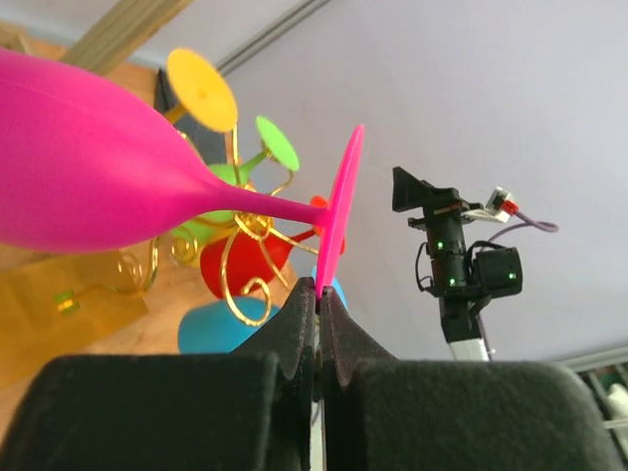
true distance the spot at pixel (x=437, y=42) to the spot at pixel (x=591, y=28) (millimetres)	294
camera-to-spot at pixel (x=448, y=147) distance (millimetres)	896
the spot at pixel (x=351, y=252)-the spot at pixel (x=437, y=42) closer to camera	spot at pixel (x=437, y=42)
deeper object, the spot at pixel (x=591, y=28) vs the spot at pixel (x=140, y=140)	spot at pixel (x=591, y=28)
excess range of the spot at pixel (x=255, y=105) relative to the spot at pixel (x=131, y=154) (millimetres)	929
